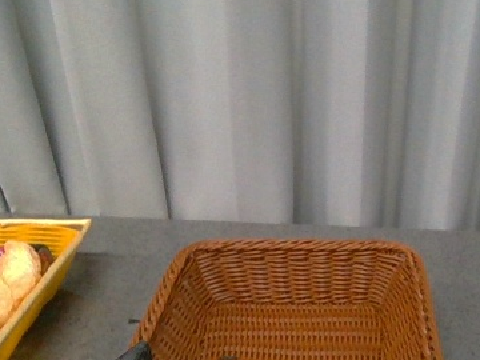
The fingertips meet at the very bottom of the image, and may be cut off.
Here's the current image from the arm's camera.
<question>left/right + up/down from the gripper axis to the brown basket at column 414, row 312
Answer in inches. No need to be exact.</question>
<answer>right: 3, then down: 9</answer>
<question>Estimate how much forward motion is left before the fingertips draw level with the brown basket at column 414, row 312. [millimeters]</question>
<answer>290</answer>
